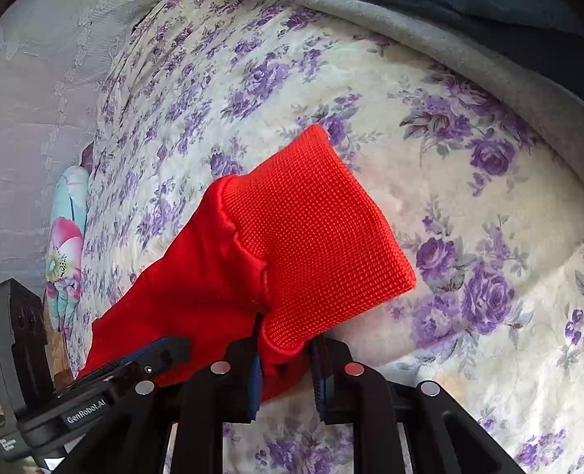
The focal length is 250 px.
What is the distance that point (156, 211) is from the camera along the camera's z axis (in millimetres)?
232

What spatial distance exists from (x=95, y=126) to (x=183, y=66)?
1.564 ft

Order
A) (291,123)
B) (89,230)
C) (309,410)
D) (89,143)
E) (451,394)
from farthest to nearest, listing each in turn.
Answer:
1. (89,143)
2. (89,230)
3. (291,123)
4. (309,410)
5. (451,394)

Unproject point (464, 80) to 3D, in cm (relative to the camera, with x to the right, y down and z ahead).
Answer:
(8.1, -7.7, 8.0)

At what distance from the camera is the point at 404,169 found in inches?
3.66

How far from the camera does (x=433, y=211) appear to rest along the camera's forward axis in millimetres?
83

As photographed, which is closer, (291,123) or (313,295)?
(313,295)

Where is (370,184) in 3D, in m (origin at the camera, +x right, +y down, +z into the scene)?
(0.033, -0.023, 0.102)

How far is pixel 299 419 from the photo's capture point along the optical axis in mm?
98

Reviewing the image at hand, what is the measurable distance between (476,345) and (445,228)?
1.72 inches

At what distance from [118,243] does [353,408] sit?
356mm

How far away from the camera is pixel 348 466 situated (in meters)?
0.075

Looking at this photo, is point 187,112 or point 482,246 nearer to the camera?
point 482,246

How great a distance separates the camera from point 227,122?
18.7 centimetres

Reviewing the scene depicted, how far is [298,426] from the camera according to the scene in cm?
9.7

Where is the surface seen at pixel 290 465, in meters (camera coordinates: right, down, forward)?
(0.000, 0.120, 0.091)

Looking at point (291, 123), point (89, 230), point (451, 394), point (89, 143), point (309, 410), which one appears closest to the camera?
point (451, 394)

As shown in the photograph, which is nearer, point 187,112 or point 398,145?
point 398,145

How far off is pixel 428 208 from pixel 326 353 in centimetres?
6.7

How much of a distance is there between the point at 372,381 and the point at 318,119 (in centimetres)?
12.6

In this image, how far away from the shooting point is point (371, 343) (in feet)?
0.286

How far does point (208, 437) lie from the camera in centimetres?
4.4

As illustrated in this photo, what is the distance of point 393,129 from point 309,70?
8.3 centimetres
